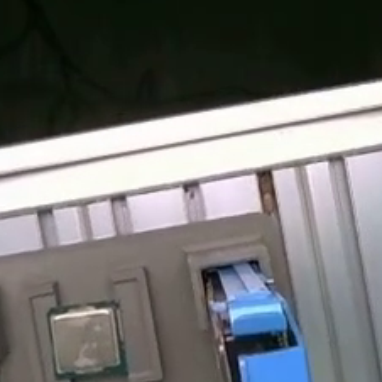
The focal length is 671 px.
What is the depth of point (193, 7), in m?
1.198
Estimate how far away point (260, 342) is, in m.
0.207
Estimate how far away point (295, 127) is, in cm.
36.7
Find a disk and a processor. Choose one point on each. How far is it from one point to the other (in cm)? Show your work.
Disk: at (254, 323), depth ≈ 20.3 cm
Processor: at (86, 342), depth ≈ 33.9 cm
Difference in the image plane ≈ 8.8 cm
Depth difference = 33.9 − 20.3 = 13.6 cm
Total distance = √(difference in the image plane² + depth difference²) = √(8.8² + 13.6²) = 16.2 cm
